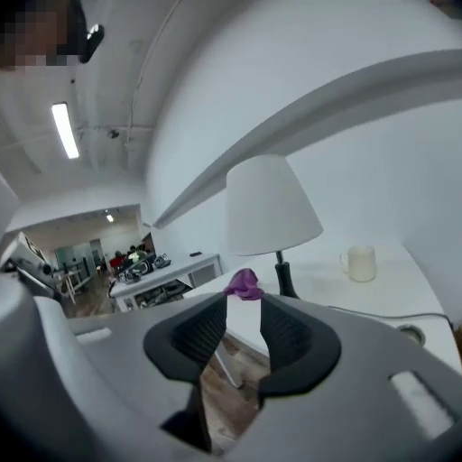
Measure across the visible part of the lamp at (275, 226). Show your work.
Physical size ≈ 17.9 cm
Opposite edges: (231, 250), (312, 206)
Apparent size = √((312 - 231)² + (250 - 206)²) = 92 px
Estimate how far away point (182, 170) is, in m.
1.234
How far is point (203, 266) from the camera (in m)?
1.249
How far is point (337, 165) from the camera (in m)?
0.525
